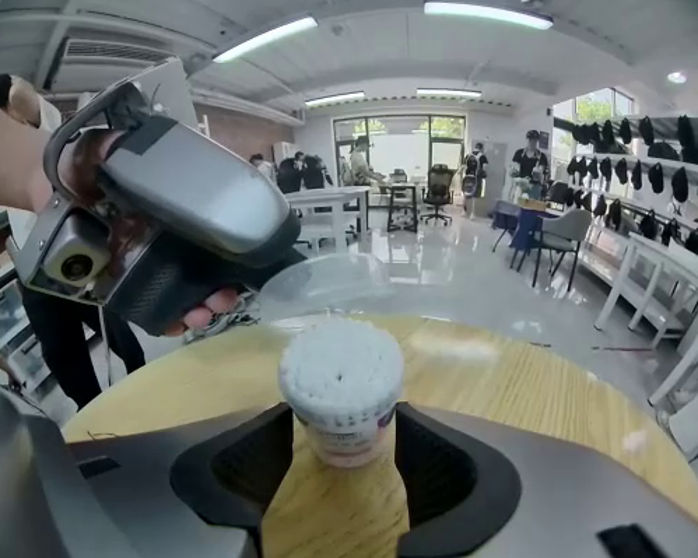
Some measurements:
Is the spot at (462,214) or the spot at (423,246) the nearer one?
The spot at (423,246)

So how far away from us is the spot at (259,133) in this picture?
~3.98 m

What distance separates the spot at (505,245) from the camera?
~2.69 m

